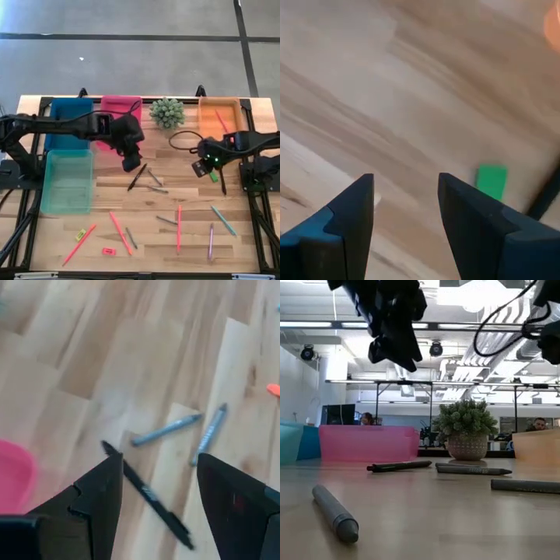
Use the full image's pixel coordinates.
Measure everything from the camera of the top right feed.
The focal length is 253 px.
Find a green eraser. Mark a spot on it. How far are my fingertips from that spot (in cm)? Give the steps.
Where the fingertips would meet: pixel (409, 183), depth ≈ 10.9 cm
Green eraser: pixel (491, 181), depth ≈ 18.9 cm
Ahead = object depth − fingertip depth = 18.9 − 10.9 = 8.0 cm
Right of the fingertips ≈ 6.9 cm
Down from the fingertips ≈ 1.2 cm
Straight-line distance = √(ahead² + right² + down²) = √(8.0² + 6.9² + 1.2²) = 10.6 cm
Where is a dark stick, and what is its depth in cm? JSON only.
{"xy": [555, 183], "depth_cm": 17.9}
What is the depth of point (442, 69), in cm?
18.6
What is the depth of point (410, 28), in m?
0.187
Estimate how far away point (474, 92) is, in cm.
18.4
